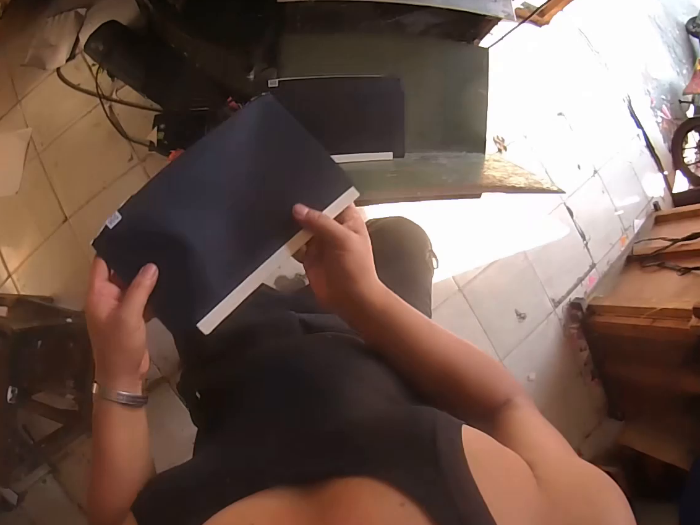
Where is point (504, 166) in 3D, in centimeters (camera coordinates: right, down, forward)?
(30.0, -19.3, 69.1)

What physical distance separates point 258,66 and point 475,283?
867 millimetres

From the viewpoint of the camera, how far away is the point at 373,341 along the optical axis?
0.39m

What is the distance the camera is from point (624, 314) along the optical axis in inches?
38.85

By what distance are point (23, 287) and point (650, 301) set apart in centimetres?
190.3

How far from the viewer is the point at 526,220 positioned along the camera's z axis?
1180mm

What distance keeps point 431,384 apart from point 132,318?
30.2 cm

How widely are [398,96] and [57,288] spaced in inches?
42.29

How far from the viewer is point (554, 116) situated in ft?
4.07

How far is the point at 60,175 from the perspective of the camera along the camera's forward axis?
2.834 ft

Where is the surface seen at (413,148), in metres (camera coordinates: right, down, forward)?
(0.122, -0.219, 0.703)

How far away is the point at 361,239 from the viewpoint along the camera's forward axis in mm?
389

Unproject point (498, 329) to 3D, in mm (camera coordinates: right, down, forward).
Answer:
(478, 207, 1152)

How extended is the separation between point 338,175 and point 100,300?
27.7cm

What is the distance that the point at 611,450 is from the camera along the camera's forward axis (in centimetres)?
116.1

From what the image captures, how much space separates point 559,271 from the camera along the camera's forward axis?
1211 mm

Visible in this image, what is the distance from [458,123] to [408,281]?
1.151ft

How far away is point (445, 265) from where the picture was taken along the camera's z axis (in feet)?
3.71
